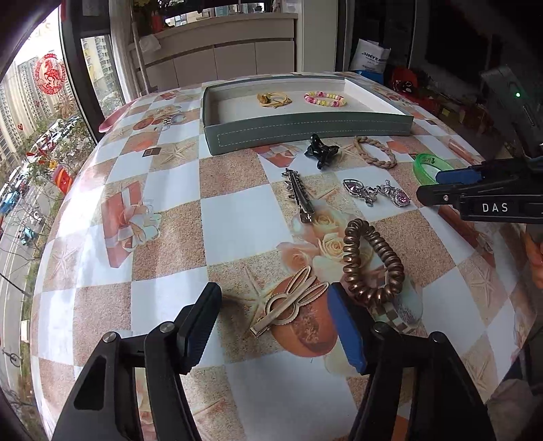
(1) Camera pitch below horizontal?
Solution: 51°
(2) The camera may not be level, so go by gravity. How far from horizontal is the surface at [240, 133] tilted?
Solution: 88°
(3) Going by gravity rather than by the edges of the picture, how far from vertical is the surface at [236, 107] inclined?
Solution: 88°
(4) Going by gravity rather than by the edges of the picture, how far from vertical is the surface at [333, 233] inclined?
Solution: 90°
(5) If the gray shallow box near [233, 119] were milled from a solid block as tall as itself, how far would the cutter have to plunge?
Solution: 31 mm
